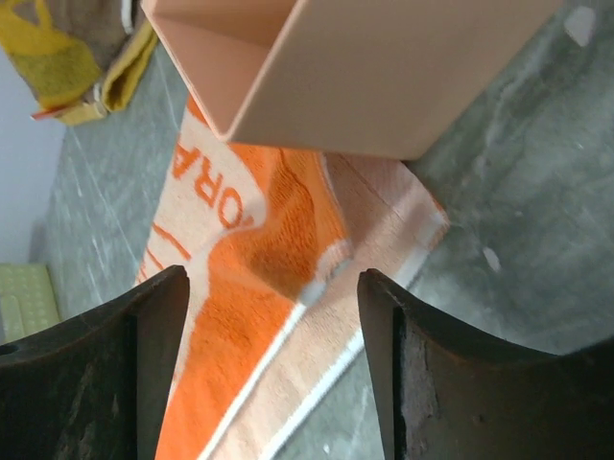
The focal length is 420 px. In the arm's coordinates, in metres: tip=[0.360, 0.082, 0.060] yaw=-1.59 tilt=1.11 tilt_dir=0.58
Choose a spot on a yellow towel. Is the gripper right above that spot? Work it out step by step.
Yellow towel: at (79, 45)
Where the gripper would land: (278, 279)
Error right in the image ≈ -0.265 m
Error up in the image ≈ 0.165 m
Image right, in the arm's axes = (cos(yaw), sin(yaw)) = (cos(-1.59), sin(-1.59)) = (-0.019, -1.000)
Image up, in the arm's axes = (-sin(yaw), cos(yaw)) = (1.000, -0.019)
Move = error right * image right + error up * image up = -0.265 * (-0.019, -1.000) + 0.165 * (1.000, -0.019) = (0.170, 0.262) m
Goal = tip + move = (0.360, 0.082) + (0.170, 0.262) = (0.530, 0.344) m
Distance to move = sqrt(0.170^2 + 0.262^2) = 0.312 m
Lined up (within 0.02 m)? 0.312 >= 0.02, so no
